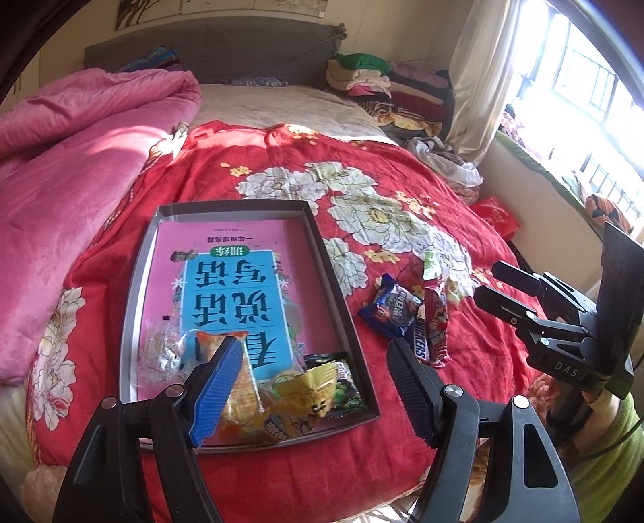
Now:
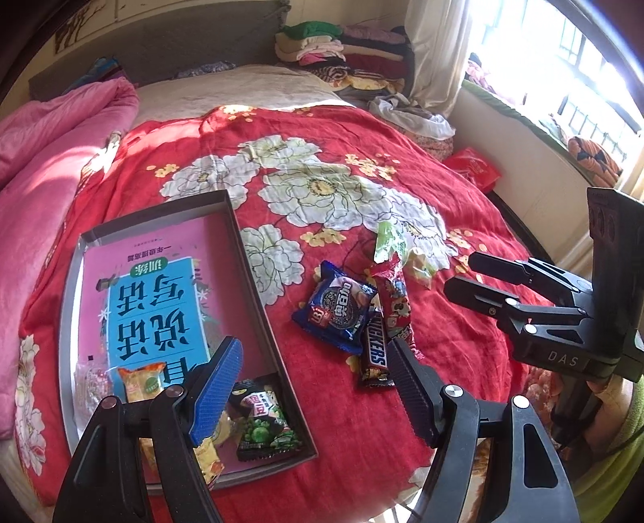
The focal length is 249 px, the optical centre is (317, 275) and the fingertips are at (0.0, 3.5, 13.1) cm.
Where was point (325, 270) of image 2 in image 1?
[385, 281]
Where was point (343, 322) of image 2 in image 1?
[399, 320]
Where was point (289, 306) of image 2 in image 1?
[355, 304]
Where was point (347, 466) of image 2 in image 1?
[393, 435]
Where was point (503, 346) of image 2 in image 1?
[510, 361]
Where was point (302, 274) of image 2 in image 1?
[367, 281]
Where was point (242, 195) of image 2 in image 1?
[314, 209]
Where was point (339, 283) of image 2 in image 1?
[397, 291]
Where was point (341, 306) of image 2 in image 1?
[398, 308]
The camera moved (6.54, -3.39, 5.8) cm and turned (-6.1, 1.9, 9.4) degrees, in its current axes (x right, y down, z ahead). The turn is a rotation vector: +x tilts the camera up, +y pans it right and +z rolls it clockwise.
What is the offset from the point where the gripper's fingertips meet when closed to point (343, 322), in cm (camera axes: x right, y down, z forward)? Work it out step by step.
In image 1: (399, 320)
Lens distortion: too large to triangulate
Depth: about 21.6 cm
Right of the camera = (x - centre x) * depth / focal length = (343 - 317) * 21.6 / 249 = 2.3 cm
Down from the camera = (y - centre y) * depth / focal length = (322 - 275) * 21.6 / 249 = 4.1 cm
Offset = (right, down, depth) - fingertips = (2.3, 4.1, 21.6) - (0.0, 3.5, 13.1) = (2.3, 0.6, 8.5) cm
Between the fingers? no
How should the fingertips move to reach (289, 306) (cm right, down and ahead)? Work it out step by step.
In image 1: (355, 304)
Lens distortion: small
With the camera's turn undone = (355, 304) rotated by (6.1, -1.9, -9.4) degrees = (348, 272)
Parallax in x = 348 - 289 = 59 px
Pixels from centre = 348 - 317 = 31 px
Depth = (focal length * move right - pixels from centre * move ahead) / parallax = (249 * 6.54 - 31 * 5.8) / 59 = (1628.46 - 179.8) / 59 = 1448.66 / 59 = 24.6 cm
Right of the camera = (x - centre x) * depth / focal length = (289 - 317) * 24.6 / 249 = -2.8 cm
Down from the camera = (y - centre y) * depth / focal length = (306 - 275) * 24.6 / 249 = 3.1 cm
Offset = (right, down, depth) - fingertips = (-2.8, 3.1, 24.6) - (0.0, 3.5, 13.1) = (-2.8, -0.4, 11.5) cm
Between the fingers? no
